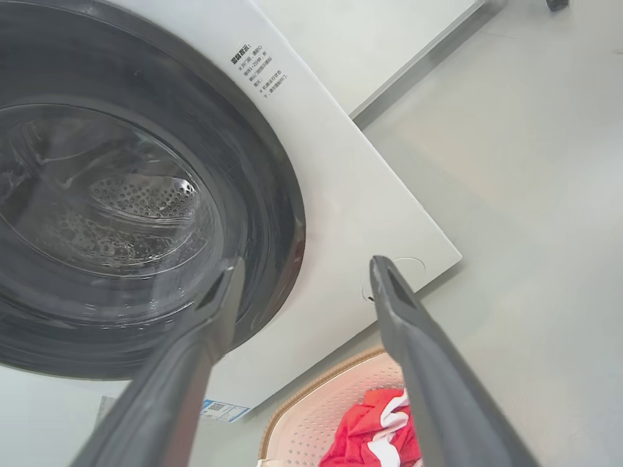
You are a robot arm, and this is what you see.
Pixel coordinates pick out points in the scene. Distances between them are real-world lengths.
Q: how far between the spot at (64, 280) and the spot at (611, 335)
No need to be exact.
A: Looks like 73 cm.
Q: how far between the spot at (111, 61) and the spot at (415, 246)
No need to be exact.
A: Looks like 44 cm.
Q: how far between the spot at (317, 316) and the spot at (137, 113)
No need to be exact.
A: Looks like 38 cm.
Q: Between the spot at (611, 335) and the spot at (317, 316), which is nearer the lens?
A: Going with the spot at (611, 335).
Q: Estimate the distance from the camera to the spot at (415, 246). No need to be exact.
A: Around 50 cm.
Q: How far does the spot at (63, 299) lie from the point of view of this shot? No need to be exact.
A: 45 cm or so.
